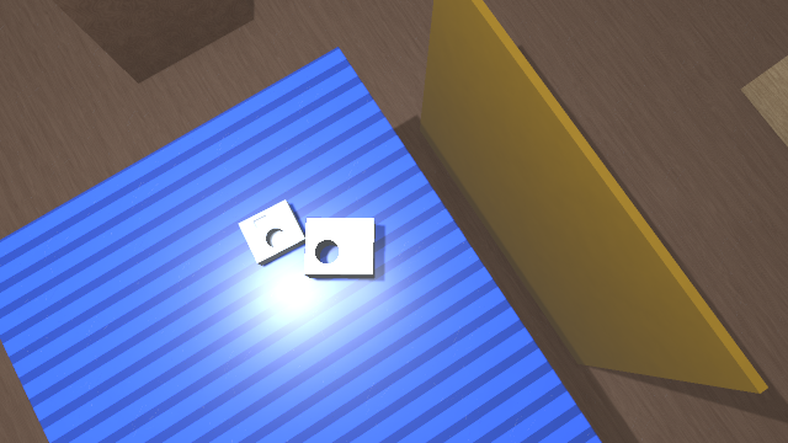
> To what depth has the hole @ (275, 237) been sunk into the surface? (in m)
0.03
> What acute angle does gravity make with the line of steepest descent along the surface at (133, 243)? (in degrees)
90
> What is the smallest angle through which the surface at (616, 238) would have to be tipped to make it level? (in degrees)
90
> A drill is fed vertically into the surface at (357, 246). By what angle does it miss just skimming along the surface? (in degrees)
90
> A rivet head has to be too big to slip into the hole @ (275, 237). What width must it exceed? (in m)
0.04
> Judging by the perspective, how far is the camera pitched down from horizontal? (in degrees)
78
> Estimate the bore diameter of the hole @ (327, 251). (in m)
0.05
